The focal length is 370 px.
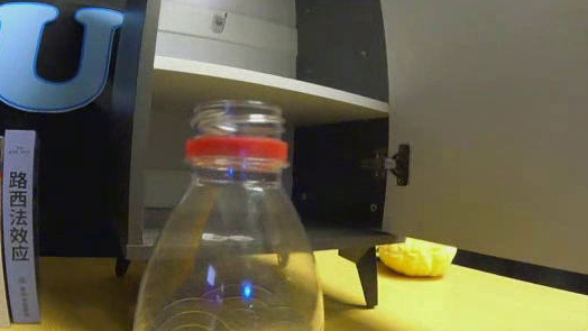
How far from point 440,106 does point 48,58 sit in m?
0.778

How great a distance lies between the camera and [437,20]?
0.465 meters

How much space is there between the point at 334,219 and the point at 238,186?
1.697 ft

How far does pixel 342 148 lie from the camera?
0.622 metres

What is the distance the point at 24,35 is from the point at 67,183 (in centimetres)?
41.9

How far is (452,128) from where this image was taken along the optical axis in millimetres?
448

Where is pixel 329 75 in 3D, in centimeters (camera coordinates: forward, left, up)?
(69.2, -7.6, 20.0)

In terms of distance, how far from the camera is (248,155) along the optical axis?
0.337 ft

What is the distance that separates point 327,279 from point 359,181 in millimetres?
254

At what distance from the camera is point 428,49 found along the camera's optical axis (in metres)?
0.482

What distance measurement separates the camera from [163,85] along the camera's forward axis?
0.405m

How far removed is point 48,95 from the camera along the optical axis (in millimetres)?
639

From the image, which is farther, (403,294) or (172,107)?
(403,294)

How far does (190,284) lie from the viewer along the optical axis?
92 millimetres

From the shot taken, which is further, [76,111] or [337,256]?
[337,256]

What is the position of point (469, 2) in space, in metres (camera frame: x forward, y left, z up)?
(0.416, -0.263, 0.259)

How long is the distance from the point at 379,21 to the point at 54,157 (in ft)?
2.363

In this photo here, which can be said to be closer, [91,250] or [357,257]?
[357,257]

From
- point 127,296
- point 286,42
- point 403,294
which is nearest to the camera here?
point 127,296

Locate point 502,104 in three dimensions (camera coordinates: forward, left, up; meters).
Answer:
(0.389, -0.263, 0.089)

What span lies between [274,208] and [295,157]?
2.048ft

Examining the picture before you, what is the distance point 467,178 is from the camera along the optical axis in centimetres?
42.4

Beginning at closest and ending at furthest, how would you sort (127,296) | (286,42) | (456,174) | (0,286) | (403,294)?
(0,286) → (456,174) → (127,296) → (403,294) → (286,42)
